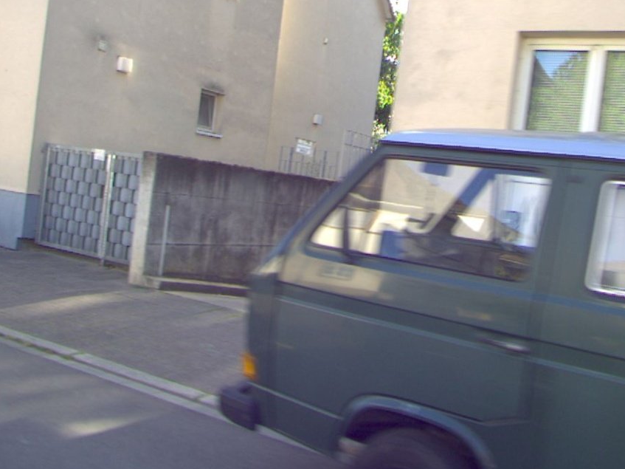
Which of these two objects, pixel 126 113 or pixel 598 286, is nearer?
pixel 598 286

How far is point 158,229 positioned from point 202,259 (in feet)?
3.12

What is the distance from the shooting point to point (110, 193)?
408 inches

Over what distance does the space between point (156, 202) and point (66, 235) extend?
2.54 m

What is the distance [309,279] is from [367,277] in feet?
1.00

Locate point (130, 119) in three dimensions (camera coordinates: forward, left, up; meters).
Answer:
(12.54, 3.11, 1.92)

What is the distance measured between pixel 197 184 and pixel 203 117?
5.03 metres

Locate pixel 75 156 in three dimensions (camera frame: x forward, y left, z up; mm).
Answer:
(10826, 3497, 1122)

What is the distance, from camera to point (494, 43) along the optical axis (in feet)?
21.4

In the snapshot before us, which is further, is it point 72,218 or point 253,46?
point 253,46

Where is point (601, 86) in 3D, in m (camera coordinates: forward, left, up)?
(6.23, -2.53, 1.24)

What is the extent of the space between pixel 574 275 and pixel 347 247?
87cm

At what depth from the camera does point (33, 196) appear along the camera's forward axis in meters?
11.2

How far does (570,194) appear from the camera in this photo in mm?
2701

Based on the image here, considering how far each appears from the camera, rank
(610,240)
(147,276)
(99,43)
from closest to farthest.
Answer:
(610,240), (147,276), (99,43)

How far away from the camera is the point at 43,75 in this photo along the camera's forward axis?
11.0 metres

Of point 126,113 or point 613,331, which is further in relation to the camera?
point 126,113

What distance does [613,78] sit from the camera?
20.8 feet

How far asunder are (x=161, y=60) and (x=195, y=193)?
425 centimetres

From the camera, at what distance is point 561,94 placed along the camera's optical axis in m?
6.55

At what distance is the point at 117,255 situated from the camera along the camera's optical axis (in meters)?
10.3

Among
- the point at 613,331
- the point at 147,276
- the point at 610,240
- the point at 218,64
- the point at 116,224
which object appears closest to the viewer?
the point at 613,331

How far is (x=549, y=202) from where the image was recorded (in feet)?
9.02
